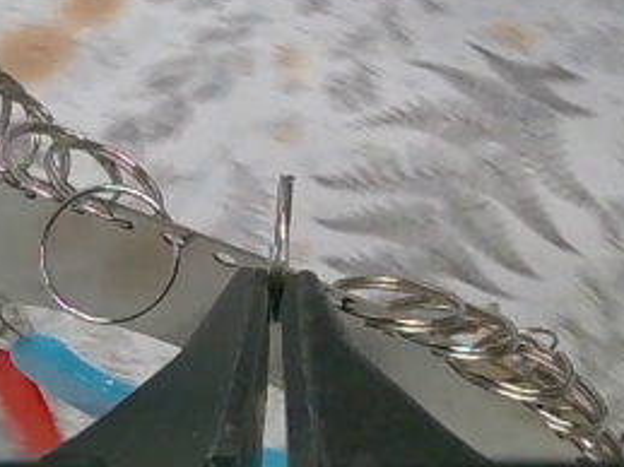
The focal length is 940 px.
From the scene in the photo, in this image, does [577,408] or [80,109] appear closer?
[577,408]

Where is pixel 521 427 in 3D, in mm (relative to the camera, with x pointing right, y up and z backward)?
(34, -32, -157)

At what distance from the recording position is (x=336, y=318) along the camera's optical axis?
0.122 m

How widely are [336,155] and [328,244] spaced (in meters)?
0.041

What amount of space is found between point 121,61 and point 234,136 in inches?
2.72

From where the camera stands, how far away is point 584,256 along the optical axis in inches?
13.25

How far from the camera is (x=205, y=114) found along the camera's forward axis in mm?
387

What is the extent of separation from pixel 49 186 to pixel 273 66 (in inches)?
9.44

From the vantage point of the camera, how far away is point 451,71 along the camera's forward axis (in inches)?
15.35

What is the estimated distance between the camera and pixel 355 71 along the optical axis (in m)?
0.394

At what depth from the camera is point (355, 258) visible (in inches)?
13.49

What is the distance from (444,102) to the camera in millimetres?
381

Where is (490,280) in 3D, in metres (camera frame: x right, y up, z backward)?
(0.063, -0.016, -0.334)

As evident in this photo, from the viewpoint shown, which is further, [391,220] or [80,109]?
[80,109]

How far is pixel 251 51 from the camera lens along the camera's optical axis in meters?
0.405

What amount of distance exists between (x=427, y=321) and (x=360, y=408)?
0.062 metres

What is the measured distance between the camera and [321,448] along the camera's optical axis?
0.081 m

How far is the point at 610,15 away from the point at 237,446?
0.364 metres

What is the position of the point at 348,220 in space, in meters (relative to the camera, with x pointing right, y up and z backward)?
(0.013, 0.005, -0.352)

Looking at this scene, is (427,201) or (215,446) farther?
(427,201)

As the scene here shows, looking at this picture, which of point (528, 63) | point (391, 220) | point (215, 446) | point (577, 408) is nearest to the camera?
point (215, 446)

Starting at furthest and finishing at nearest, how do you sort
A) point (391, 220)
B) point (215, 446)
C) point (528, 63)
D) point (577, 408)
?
point (528, 63) > point (391, 220) > point (577, 408) > point (215, 446)

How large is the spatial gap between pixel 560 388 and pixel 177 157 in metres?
0.240
